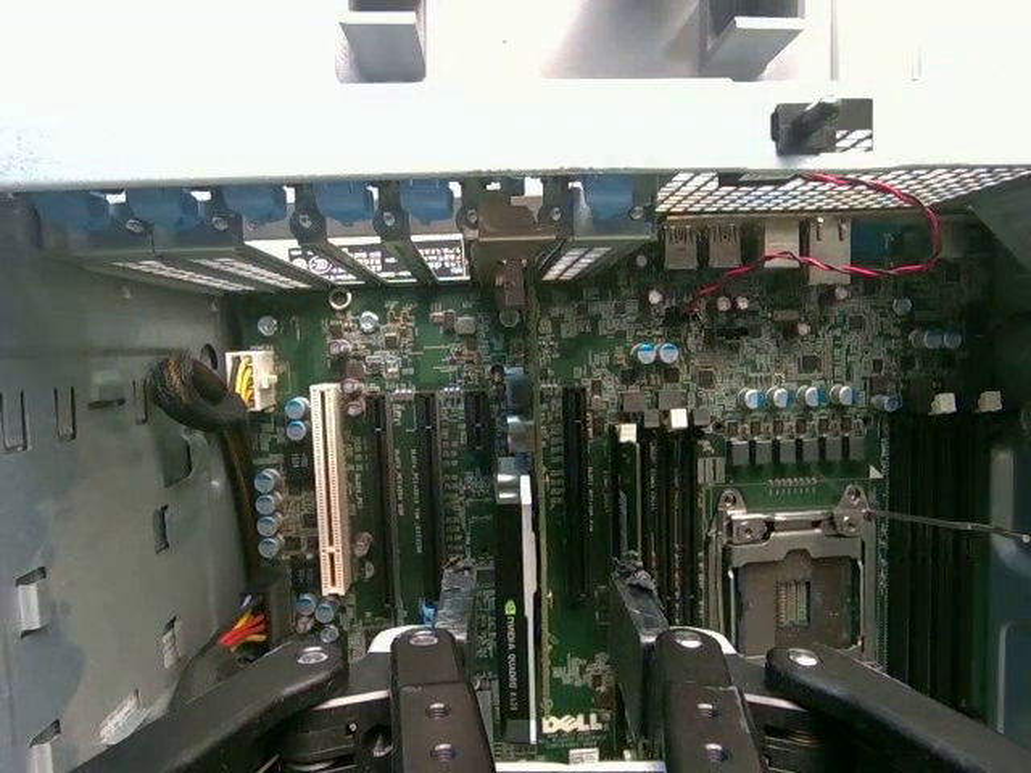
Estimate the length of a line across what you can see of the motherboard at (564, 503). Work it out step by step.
True size ~ 27.3 cm
Opposite edges: (262, 534), (891, 471)
Apparent size = sqrt((891 - 262)**2 + (534 - 471)**2) = 632 px
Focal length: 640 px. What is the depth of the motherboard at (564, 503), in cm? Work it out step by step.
Distance = focal length * true size / apparent size = 640 * 27.3 / 632 = 27.6 cm
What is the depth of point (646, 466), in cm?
26.8
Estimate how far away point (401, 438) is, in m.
0.268
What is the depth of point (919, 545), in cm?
27.9
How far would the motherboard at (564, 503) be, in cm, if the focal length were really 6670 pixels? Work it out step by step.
Distance = focal length * true size / apparent size = 6670 * 27.3 / 632 = 288.1 cm
